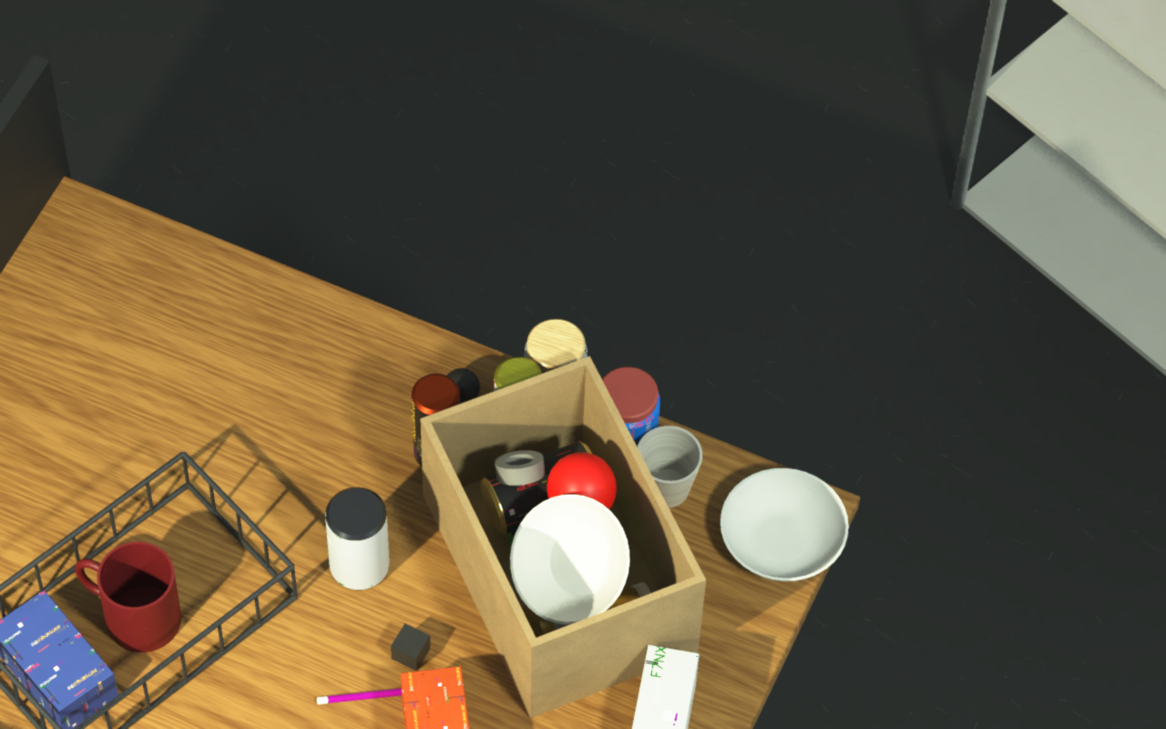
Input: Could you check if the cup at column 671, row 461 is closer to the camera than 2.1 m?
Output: no
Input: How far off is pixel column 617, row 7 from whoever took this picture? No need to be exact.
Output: 5.1 m
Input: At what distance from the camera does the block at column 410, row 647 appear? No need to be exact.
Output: 3.8 m
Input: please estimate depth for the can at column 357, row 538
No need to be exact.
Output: 3.7 m
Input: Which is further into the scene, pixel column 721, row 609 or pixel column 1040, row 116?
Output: pixel column 1040, row 116
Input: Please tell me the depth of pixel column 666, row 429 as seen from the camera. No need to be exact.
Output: 3.9 m
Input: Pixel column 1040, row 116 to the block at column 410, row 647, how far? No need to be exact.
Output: 1.4 m
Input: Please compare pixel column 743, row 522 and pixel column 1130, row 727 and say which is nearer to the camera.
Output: pixel column 743, row 522
